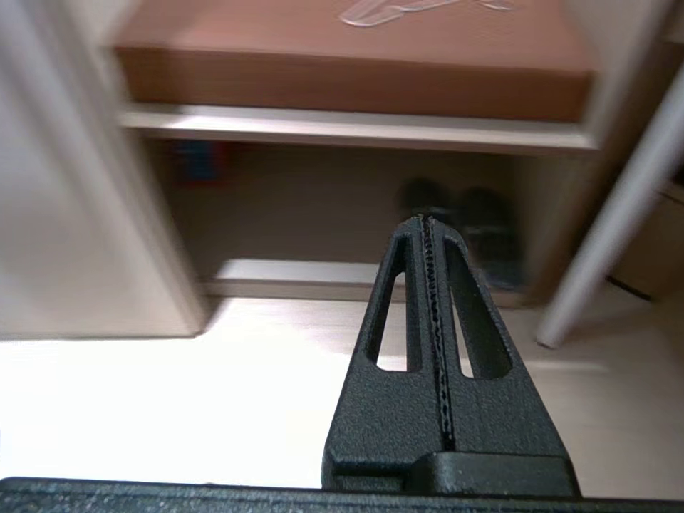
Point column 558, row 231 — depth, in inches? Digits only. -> 29.9
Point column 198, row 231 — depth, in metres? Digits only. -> 1.033
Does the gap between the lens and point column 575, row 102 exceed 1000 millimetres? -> no
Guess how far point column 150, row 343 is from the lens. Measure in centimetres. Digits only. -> 93.1
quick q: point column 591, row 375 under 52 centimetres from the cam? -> no
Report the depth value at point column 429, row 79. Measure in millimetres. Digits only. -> 635
